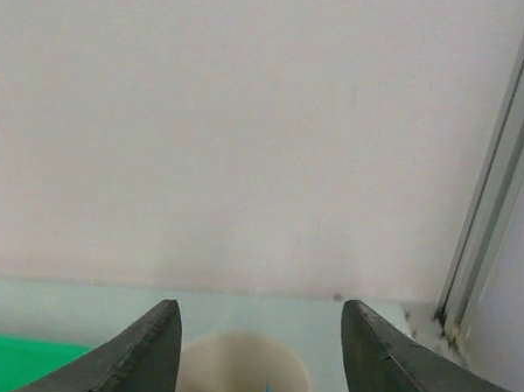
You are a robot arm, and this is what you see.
The left/right displacement of the cream mug relative to the tool tip is 16 millimeters left.
Projected onto the approach axis, the distance from the fingertips to the cream mug comes to 60 millimeters.
